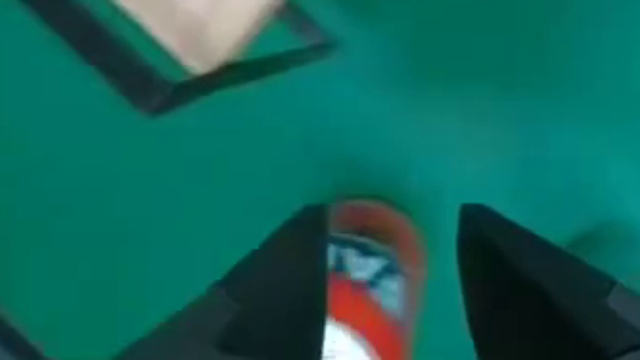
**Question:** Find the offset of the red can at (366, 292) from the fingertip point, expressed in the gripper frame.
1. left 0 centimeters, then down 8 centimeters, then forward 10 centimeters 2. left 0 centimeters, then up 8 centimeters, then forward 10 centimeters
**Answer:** 1.

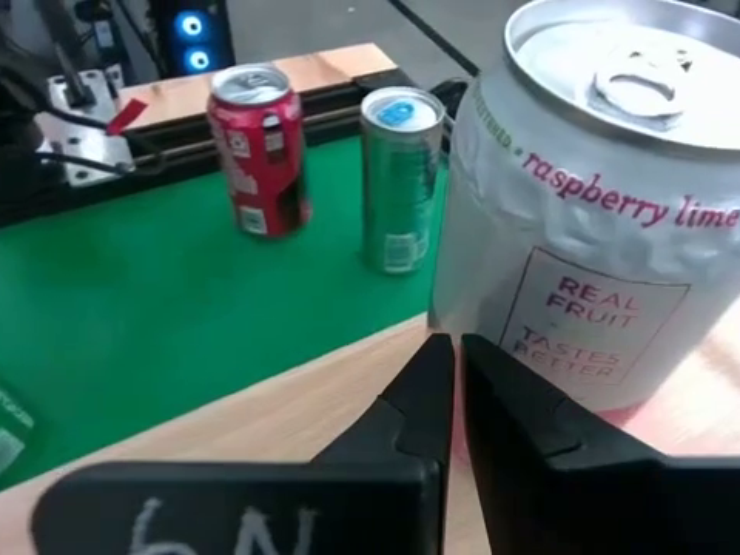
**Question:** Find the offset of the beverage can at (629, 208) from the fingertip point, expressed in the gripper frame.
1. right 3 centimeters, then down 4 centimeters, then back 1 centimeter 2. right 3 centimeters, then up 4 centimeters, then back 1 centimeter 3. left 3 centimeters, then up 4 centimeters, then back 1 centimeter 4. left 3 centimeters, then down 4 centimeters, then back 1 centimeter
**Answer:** 2.

